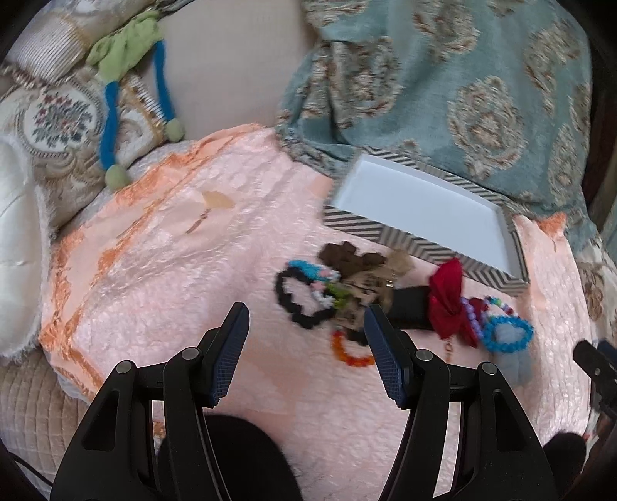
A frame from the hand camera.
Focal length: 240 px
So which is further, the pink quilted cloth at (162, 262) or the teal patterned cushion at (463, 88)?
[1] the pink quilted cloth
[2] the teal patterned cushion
2

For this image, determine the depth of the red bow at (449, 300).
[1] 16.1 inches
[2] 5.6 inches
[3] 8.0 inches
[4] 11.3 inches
3

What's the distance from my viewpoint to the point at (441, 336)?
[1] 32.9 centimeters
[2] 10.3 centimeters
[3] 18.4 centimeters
3

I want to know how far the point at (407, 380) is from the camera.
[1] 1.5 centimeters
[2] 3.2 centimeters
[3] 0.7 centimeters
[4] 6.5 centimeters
4

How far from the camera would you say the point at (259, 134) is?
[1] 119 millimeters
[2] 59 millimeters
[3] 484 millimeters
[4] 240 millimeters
3

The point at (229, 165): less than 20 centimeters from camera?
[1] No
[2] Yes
1

